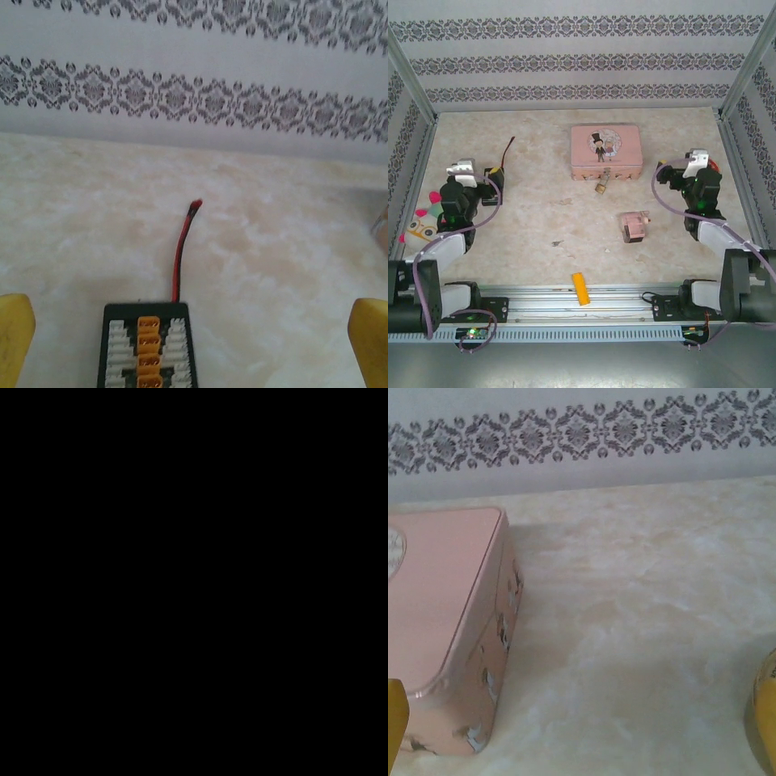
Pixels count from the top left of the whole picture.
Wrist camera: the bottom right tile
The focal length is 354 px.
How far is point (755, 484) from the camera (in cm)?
45.0
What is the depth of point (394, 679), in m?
0.088
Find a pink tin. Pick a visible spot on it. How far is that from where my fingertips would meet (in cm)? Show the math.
Where the fingertips would meet: at (585, 693), depth: about 9.4 cm
Pink tin: at (391, 604), depth: about 23.1 cm
Forward = object depth - fingertip depth = 23.1 - 9.4 = 13.7 cm
Right of the fingertips: about -12.7 cm
Down from the fingertips: about -0.6 cm
Distance = sqrt(forward^2 + right^2 + down^2) = sqrt(13.7^2 + (-12.7)^2 + (-0.6)^2) = 18.7 cm
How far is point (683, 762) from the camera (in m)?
0.220
